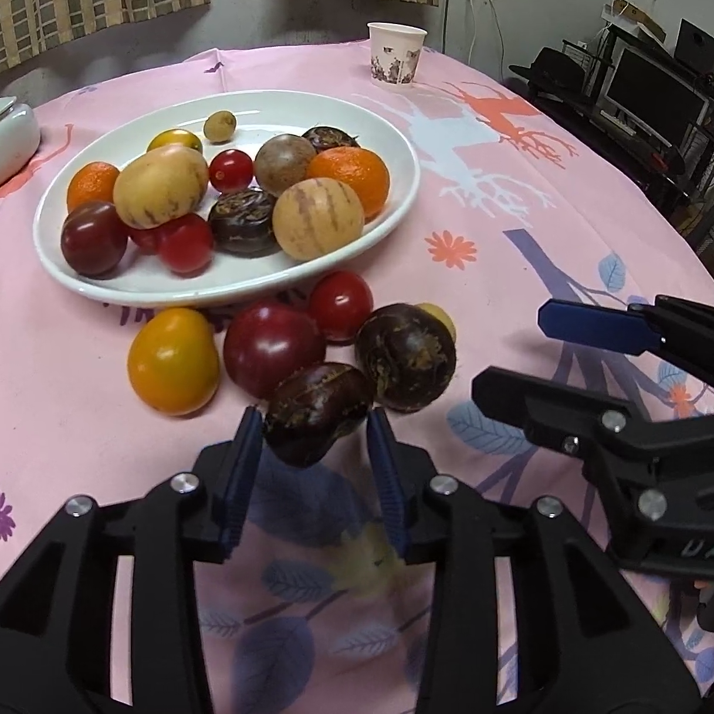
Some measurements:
(1) If the image were flipped so that left becomes right, which side of the dark red tomato at [273, 349] would the paper cup be on, right or left?
Solution: left
(2) Of the paper cup and the wrinkled dark passion fruit at [317, 412], is the wrinkled dark passion fruit at [317, 412] the one that isn't nearer the camera?
Solution: no
(3) Suppose a laser rangefinder on the camera measures both. Which reflection returns later, the small red tomato at [341, 307] or the paper cup?
Solution: the paper cup
(4) A card covers exactly one half of the image, left or right. Which half must it be if the yellow tomato at [173, 362] is showing?
Solution: right
(5) Which direction, left or right from the camera's perspective, does the dark red tomato at [273, 349] travel if someone pushes it directly away from the paper cup?
Solution: left
(6) If you numbered the yellow tomato at [173, 362] and the small red tomato at [341, 307] from right to left, which would get number 1: the yellow tomato at [173, 362] or the small red tomato at [341, 307]?
Solution: the small red tomato
